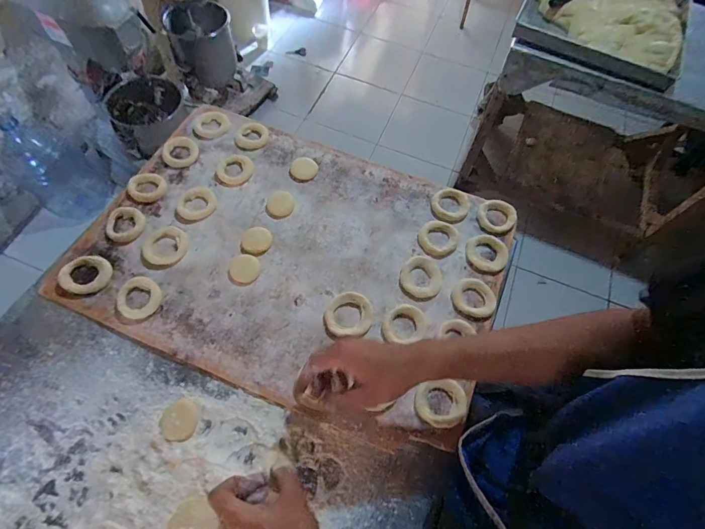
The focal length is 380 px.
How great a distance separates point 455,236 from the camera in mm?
612

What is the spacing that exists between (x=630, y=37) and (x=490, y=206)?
0.985 metres

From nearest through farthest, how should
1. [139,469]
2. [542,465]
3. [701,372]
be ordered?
[701,372] < [542,465] < [139,469]

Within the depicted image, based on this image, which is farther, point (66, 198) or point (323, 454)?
point (66, 198)

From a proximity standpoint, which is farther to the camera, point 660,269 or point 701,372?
point 660,269

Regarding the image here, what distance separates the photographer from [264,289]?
0.561m

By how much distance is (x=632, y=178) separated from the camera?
182.2 centimetres

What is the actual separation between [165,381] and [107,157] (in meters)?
1.581

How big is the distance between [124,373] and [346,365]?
0.316 m

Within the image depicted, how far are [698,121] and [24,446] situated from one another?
1.829m

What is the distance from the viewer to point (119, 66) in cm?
139.1

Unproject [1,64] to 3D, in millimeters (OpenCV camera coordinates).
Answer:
(-1287, -734, 1398)

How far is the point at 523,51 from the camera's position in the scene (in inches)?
47.74

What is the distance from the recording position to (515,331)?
1.380ft

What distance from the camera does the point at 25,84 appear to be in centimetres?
147.4

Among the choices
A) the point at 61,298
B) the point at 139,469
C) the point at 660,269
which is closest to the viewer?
the point at 139,469

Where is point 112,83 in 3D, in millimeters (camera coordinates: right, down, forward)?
(-952, -720, 1515)

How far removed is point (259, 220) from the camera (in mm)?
610

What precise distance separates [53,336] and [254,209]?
12.89 inches

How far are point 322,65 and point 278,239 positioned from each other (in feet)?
7.112

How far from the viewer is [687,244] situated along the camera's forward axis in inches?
60.13

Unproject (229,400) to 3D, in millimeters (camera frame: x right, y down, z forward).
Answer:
(-161, 177, 498)

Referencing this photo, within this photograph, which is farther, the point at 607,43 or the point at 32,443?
the point at 607,43
